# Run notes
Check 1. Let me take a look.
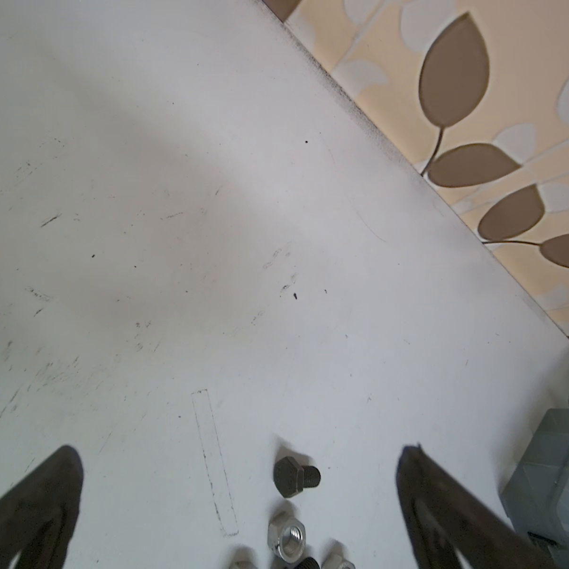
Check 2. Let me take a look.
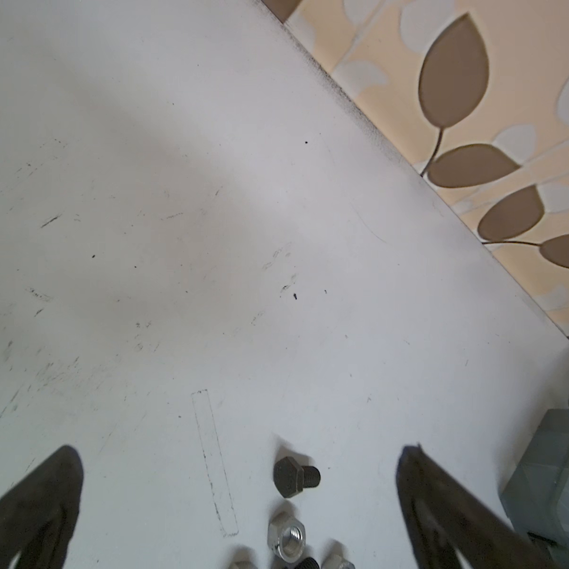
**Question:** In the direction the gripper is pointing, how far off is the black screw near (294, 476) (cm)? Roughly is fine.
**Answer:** 8 centimeters

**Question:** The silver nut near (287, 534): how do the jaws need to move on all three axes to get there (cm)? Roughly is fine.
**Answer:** right: 3 centimeters / down: 15 centimeters / forward: 6 centimeters

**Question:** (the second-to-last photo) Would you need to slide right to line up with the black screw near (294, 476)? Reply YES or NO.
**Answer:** YES

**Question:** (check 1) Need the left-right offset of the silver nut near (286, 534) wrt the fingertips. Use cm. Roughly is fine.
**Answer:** right: 3 centimeters

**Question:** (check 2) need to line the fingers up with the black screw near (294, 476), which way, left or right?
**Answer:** right

